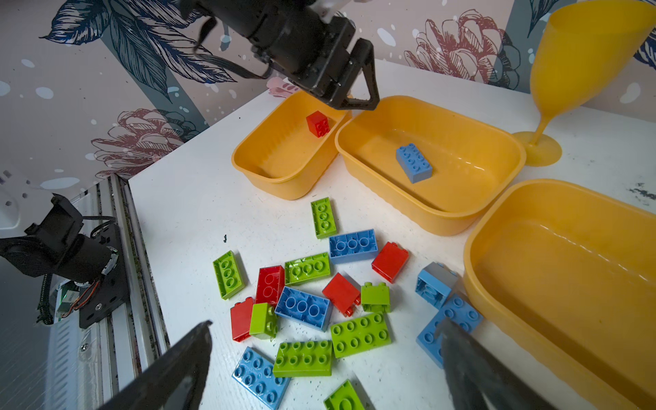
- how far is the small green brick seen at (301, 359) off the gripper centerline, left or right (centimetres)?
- 2.6 cm to the left, more or less.
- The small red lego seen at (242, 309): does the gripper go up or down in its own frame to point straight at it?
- You'd move down.
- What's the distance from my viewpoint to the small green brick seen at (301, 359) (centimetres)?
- It's 25.1 cm away.
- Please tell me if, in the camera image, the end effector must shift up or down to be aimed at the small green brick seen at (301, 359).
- The answer is down.
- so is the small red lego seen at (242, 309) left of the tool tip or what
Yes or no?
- yes
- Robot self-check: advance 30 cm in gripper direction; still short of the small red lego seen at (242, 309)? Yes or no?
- no
